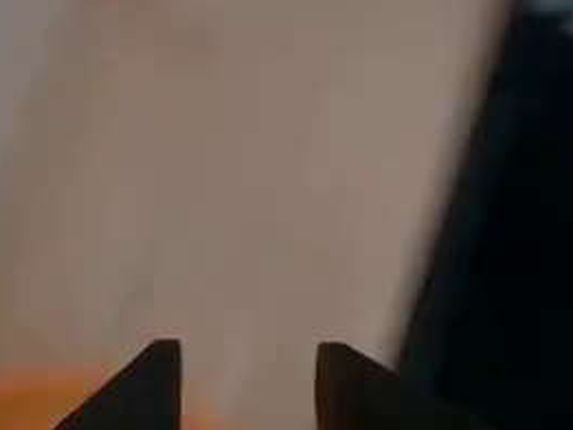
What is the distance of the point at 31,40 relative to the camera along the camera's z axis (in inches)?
7.47

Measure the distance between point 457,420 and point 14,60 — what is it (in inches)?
6.12

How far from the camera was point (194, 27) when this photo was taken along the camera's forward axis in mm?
223

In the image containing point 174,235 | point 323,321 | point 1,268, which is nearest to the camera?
point 1,268

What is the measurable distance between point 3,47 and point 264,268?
0.362ft

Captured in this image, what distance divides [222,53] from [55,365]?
11.0 centimetres

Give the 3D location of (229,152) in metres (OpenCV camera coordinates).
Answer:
(-0.019, -0.020, 0.233)

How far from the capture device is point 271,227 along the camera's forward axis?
0.806 feet

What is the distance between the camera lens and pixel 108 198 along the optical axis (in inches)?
8.11

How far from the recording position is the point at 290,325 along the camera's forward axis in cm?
25.2

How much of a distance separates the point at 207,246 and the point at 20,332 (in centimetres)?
6.6

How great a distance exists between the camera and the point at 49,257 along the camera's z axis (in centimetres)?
19.5

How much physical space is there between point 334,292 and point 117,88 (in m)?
0.110

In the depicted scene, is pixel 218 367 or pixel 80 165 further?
pixel 218 367

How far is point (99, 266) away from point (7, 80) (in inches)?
2.31

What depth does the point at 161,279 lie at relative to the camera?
219 mm

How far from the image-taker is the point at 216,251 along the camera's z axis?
231mm

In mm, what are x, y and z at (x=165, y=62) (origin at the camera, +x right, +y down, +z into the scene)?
(-37, -46, 217)

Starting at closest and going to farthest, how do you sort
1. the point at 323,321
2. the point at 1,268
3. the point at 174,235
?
the point at 1,268 → the point at 174,235 → the point at 323,321

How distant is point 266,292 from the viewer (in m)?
0.245

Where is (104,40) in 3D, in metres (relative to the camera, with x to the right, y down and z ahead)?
(-0.053, -0.050, 0.203)

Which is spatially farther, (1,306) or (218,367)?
(218,367)
